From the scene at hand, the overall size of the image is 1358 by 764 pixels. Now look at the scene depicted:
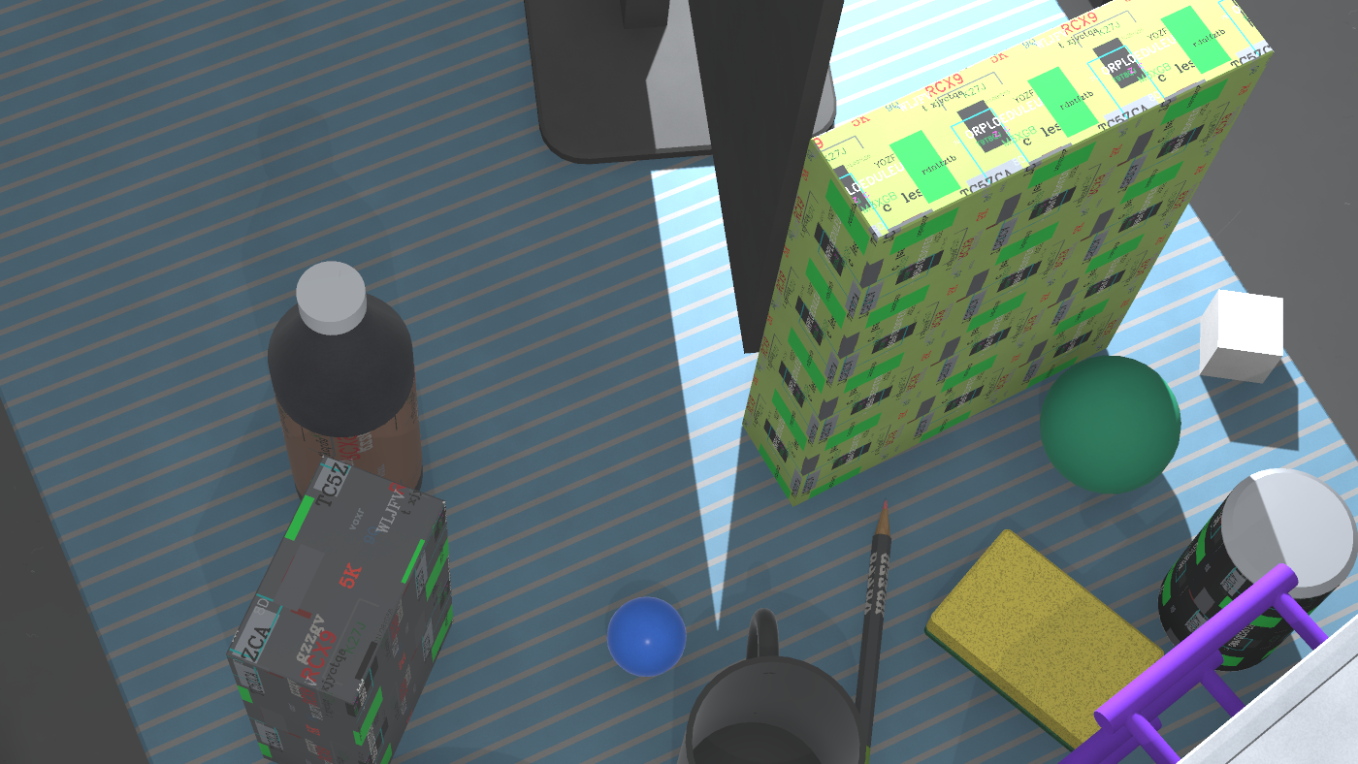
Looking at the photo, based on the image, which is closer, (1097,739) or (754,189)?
(1097,739)

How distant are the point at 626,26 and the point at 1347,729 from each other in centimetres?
63.7

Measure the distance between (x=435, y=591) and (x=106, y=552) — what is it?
0.656ft

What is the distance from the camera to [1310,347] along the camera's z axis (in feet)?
6.88

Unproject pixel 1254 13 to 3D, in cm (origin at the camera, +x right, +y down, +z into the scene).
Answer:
(58.3, -37.4, 225.5)

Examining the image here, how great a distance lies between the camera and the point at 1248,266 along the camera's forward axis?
2130 mm

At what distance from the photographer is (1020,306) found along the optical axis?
3.543 ft

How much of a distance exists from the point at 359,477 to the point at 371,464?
90mm

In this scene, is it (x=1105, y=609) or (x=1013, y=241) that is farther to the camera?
(x=1105, y=609)

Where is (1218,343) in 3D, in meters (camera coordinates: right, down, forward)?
(0.289, -0.020, 1.190)

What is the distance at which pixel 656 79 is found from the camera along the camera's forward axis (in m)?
1.26

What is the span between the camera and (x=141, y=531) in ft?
3.74

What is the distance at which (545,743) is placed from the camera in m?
1.11

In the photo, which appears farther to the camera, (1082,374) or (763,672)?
(1082,374)

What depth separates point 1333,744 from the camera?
799mm

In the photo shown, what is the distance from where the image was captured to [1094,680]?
1.12 m

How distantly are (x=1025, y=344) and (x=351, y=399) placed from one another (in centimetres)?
35.1
